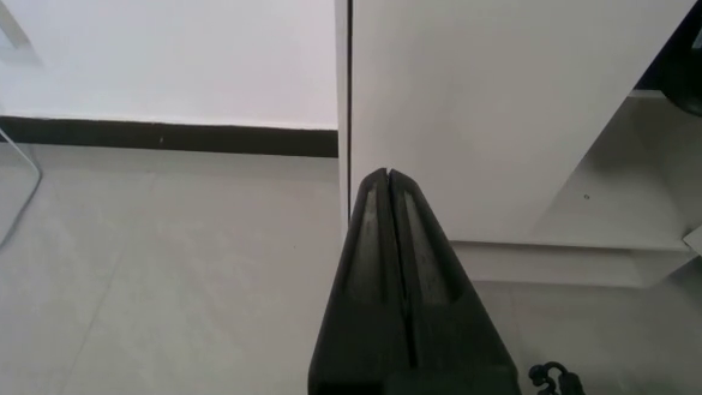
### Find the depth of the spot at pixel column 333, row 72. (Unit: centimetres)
70.0 centimetres

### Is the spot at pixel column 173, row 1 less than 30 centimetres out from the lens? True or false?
false

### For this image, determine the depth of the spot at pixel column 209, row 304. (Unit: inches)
26.3 inches

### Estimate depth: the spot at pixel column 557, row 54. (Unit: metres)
0.341 metres

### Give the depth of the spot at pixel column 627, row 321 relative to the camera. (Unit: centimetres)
67.0 centimetres

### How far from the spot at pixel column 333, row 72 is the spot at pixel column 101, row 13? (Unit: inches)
15.3 inches

